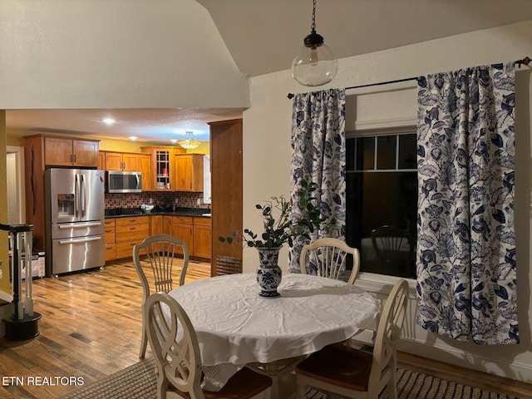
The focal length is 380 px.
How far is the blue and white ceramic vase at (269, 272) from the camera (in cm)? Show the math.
Edges: (269, 247), (269, 297)
Real size ≈ 28.4 cm
Size in pixels = 297 − 247 = 50 px
Depth = focal length × real size ÷ size in pixels = 380 × 28.4 ÷ 50 = 215.8 cm
